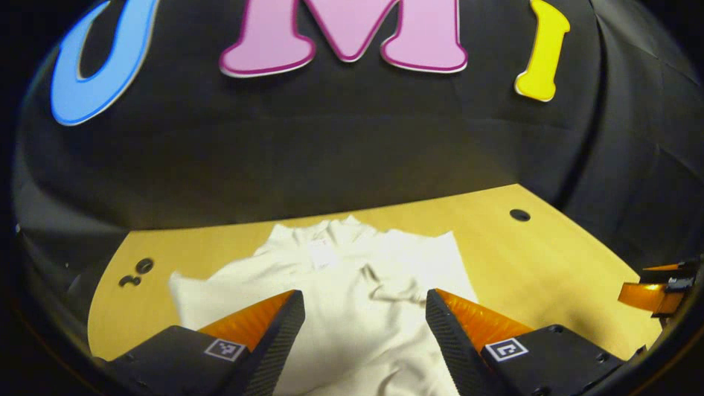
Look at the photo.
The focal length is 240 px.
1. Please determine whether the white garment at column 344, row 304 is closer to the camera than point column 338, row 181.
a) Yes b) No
a
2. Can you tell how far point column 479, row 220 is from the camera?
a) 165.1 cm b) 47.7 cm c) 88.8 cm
b
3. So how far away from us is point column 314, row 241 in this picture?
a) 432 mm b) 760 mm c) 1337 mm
a
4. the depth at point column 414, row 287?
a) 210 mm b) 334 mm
b
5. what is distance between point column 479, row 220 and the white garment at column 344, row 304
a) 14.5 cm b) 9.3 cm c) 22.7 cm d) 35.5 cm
d
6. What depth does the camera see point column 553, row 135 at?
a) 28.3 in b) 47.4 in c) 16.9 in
c
